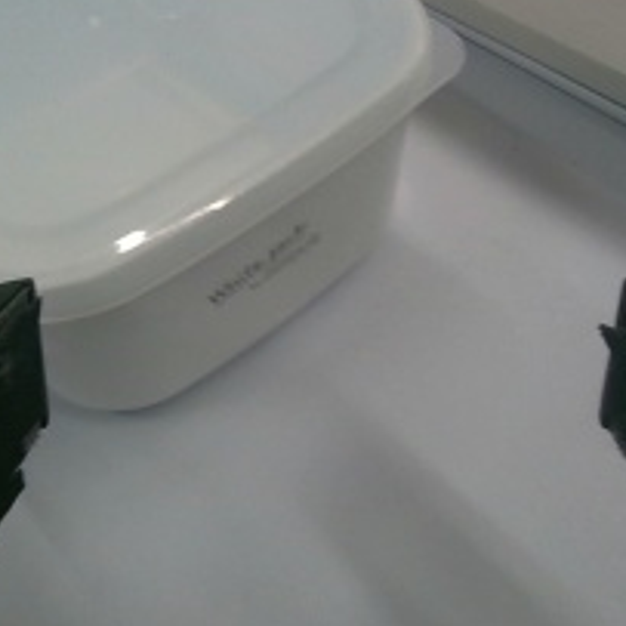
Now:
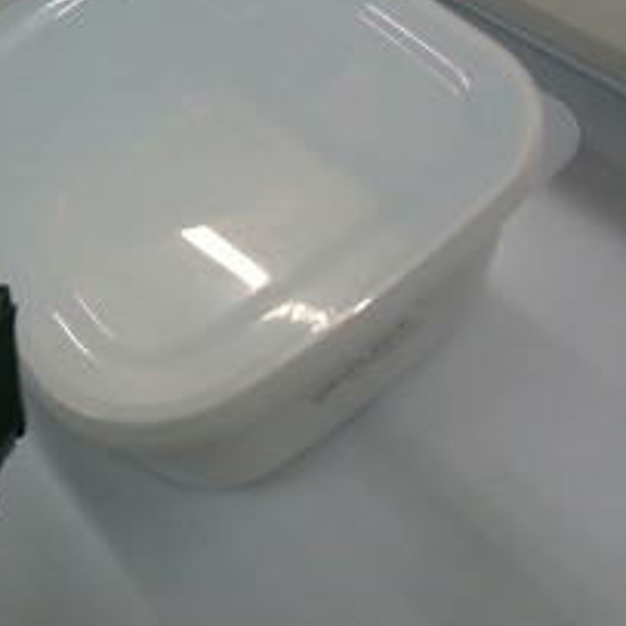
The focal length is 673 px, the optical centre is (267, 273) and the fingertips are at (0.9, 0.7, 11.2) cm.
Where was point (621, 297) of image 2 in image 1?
[524, 246]
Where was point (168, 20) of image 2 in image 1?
out of view
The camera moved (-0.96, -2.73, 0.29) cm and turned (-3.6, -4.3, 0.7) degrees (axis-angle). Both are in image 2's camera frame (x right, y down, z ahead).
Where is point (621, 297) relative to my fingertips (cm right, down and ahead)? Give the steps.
In image 1: (524, 246)
Lens distortion: small
With the camera's turn undone = (524, 246) rotated by (3.6, 4.3, -0.7) degrees = (584, 198)
Disparity in y = 198 − 297 = -99 px
Pixels from centre = 198 − 273 = -75 px
Depth = (focal length × move down − pixels from centre × move ahead) / disparity = (673 × (-2.73) − (-75) × 0.29) / (-99) = (-1837.29 − (-21.75)) / (-99) = -1815.54 / (-99) = 18.3 cm
Right of the camera = (x − centre x) × depth / focal length = (621 − 267) × 18.3 / 673 = 9.6 cm
Down from the camera = (y − centre y) × depth / focal length = (297 − 273) × 18.3 / 673 = 0.7 cm
Offset = (right, down, depth) − fingertips = (9.6, 0.7, 18.3) − (0.9, 0.7, 11.2) = (8.7, 0.0, 7.1) cm
Would closing now pinch that exact spot? no
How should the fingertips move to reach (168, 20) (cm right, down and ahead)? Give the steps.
In image 1: out of view, so can't triangulate
Depth ≈ 14.8 cm
Right of the camera = (x − centre x) × depth / focal length = (168 − 267) × 14.8 / 673 = -2.2 cm
Down from the camera = (y − centre y) × depth / focal length = (20 − 273) × 14.8 / 673 = -5.6 cm
Offset = (right, down, depth) − fingertips = (-2.2, -5.6, 14.8) − (0.9, 0.7, 11.2) = (-3.1, -6.3, 3.6) cm
Would closing now pinch that exact spot? no
